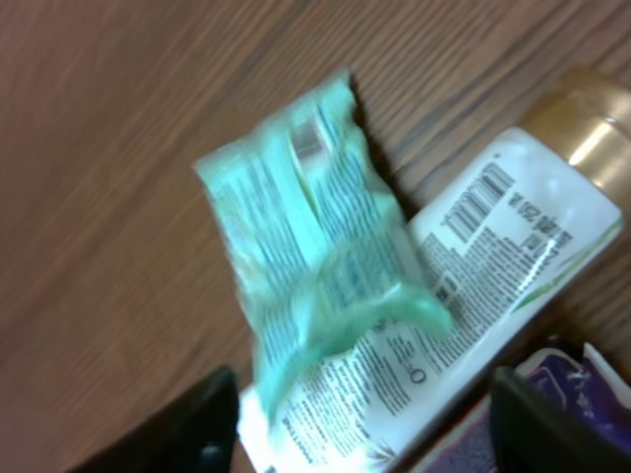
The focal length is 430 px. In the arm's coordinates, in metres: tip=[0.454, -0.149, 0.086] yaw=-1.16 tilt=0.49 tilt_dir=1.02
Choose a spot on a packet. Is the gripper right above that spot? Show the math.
Packet: pixel (310, 221)
Spot straight below the gripper: (409, 329)
Error right in the image ≈ -0.041 m
Error up in the image ≈ 0.038 m
Image right, in the arm's axes = (cos(yaw), sin(yaw)) = (cos(-1.16), sin(-1.16)) = (0.399, -0.917)
Image up, in the arm's axes = (-sin(yaw), cos(yaw)) = (0.917, 0.399)
Move = error right × image right + error up × image up = -0.041 × (0.399, -0.917) + 0.038 × (0.917, 0.399) = (0.018, 0.053) m
New position = tip + move = (0.454, -0.149) + (0.018, 0.053) = (0.472, -0.096) m
Distance to move = √(0.018² + 0.053²) = 0.056 m
Lined up (within 0.02 m)? 0.056 ≥ 0.02, so no
